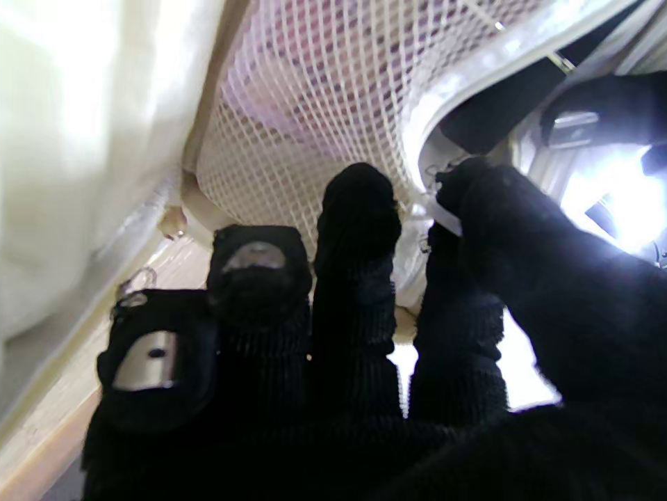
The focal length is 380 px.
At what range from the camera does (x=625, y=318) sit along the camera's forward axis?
0.057m

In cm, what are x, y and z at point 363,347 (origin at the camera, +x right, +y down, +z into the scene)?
(0.8, 2.5, 9.8)

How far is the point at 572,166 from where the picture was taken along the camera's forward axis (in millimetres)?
150

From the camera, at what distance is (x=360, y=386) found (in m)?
0.091

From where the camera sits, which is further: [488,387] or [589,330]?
[488,387]

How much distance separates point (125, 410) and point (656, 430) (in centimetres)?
8.0

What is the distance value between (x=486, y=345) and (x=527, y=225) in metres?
0.044

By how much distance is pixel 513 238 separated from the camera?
0.075 m

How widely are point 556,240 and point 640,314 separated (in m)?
0.018

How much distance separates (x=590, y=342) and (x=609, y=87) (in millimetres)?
113

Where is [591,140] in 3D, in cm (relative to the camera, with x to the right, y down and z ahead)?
(9.1, -3.9, 13.5)

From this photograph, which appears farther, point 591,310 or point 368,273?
point 368,273

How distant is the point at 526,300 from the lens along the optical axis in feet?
0.231

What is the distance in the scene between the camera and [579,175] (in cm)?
15.2

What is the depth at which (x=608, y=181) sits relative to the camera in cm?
15.4

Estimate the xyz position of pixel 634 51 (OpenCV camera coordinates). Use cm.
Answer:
(9.9, -6.5, 12.5)

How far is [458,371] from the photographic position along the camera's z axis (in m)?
0.102

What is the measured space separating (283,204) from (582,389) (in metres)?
0.103

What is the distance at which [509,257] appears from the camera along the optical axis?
75mm

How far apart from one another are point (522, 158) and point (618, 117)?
0.033 m
